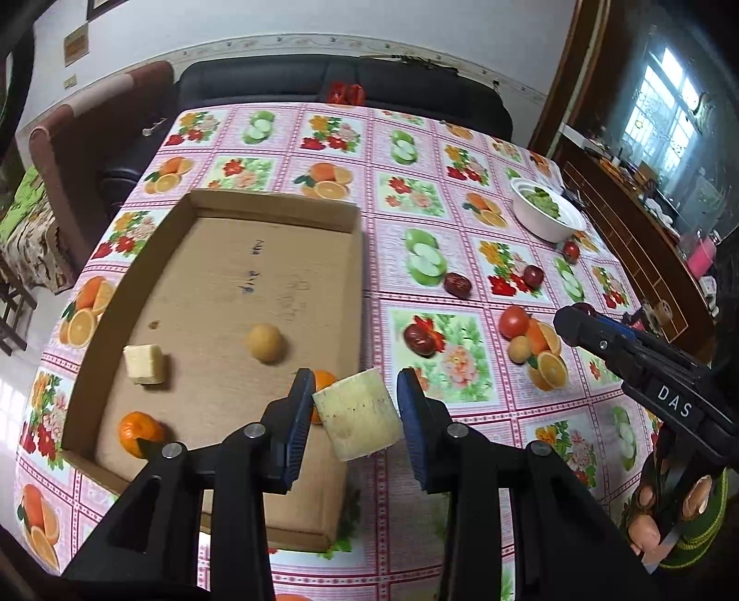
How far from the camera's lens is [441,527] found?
0.151m

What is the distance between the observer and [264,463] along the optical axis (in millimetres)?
70

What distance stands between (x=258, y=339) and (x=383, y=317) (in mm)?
114

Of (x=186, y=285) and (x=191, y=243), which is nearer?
(x=186, y=285)

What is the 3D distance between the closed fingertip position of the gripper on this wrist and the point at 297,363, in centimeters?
9.4

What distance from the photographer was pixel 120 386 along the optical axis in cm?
16.8

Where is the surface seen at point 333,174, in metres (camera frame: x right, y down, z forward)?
(-0.030, -0.184, 0.378)

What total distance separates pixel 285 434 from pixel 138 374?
0.515ft

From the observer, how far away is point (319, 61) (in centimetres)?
103.3

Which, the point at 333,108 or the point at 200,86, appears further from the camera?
the point at 200,86

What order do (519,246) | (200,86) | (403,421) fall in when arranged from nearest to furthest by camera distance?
(403,421) < (519,246) < (200,86)

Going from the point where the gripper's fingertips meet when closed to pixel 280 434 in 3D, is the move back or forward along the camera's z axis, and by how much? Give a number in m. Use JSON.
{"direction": "back", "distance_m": 0.050}

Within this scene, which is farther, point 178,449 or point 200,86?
point 200,86

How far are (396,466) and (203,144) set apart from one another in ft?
1.641

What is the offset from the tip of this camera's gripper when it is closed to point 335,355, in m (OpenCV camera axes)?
(-0.015, 0.007, 0.092)

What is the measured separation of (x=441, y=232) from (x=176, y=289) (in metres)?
0.308

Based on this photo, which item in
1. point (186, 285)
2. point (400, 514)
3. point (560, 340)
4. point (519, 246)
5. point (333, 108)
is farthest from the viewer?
point (333, 108)

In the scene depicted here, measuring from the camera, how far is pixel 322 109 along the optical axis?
41.9 centimetres

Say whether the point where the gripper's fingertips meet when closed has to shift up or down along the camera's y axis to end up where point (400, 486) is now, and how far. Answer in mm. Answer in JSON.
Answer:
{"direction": "down", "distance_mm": 96}

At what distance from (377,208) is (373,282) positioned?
0.124 m

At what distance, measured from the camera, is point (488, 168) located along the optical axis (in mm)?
462

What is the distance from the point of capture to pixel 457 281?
274mm

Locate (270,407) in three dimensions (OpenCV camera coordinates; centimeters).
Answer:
(-3.1, 3.8, 9.5)

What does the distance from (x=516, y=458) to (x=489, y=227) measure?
36.8 cm

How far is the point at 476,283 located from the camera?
0.301 m

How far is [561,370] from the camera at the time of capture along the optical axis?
0.246 metres

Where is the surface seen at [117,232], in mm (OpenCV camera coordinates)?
(-308, -91, 265)
